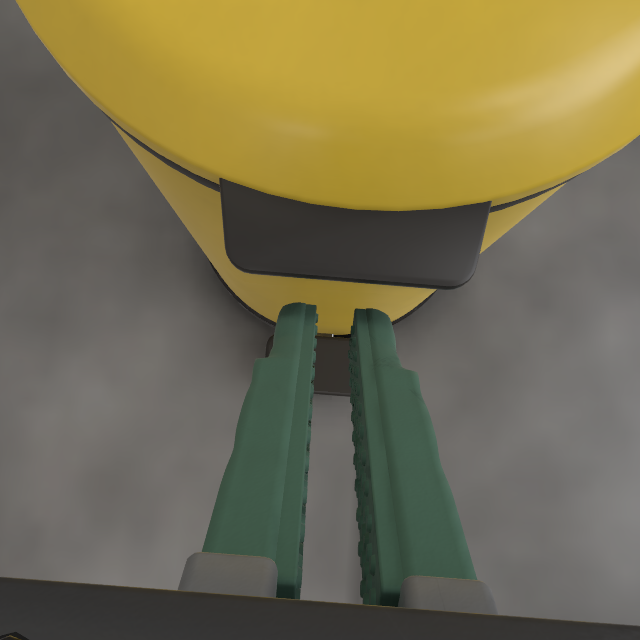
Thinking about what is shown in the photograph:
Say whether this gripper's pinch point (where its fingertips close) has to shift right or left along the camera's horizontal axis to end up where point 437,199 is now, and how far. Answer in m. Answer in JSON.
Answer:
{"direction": "right", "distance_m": 0.028}

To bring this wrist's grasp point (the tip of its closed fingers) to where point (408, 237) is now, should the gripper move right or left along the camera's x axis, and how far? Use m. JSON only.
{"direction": "right", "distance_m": 0.020}

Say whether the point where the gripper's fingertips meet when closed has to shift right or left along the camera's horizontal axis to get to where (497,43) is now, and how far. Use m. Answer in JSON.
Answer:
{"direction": "right", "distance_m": 0.041}

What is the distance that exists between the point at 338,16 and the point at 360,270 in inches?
2.51

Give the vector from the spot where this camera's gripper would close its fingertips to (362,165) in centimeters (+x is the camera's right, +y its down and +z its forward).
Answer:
(0.7, -4.4, -2.7)

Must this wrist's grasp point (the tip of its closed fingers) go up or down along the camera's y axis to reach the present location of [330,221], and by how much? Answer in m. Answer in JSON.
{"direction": "up", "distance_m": 0.031}

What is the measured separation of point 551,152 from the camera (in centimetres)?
14.6

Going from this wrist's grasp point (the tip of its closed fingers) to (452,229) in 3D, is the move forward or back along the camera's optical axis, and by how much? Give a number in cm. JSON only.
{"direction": "back", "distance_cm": 1.9}

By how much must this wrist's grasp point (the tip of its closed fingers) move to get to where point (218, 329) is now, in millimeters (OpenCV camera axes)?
(-100, 6, 332)

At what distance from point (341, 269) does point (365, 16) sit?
0.207 feet

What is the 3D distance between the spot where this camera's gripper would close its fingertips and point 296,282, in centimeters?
10.8

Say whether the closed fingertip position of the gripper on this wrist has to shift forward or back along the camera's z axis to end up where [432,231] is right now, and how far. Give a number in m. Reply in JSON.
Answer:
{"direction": "back", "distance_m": 0.019}

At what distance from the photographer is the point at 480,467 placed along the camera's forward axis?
0.488 meters

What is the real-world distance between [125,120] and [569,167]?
0.125 metres

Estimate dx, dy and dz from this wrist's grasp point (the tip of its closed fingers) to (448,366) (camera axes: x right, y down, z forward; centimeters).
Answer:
(11.7, 4.1, 33.3)

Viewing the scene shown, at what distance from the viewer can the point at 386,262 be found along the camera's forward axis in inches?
5.79

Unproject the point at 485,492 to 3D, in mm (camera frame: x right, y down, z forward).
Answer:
(151, 157, 485)

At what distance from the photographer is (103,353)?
0.495m

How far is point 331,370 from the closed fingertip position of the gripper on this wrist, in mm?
288

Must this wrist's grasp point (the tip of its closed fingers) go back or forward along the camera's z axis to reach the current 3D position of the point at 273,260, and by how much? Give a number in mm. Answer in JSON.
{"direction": "back", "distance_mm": 22}
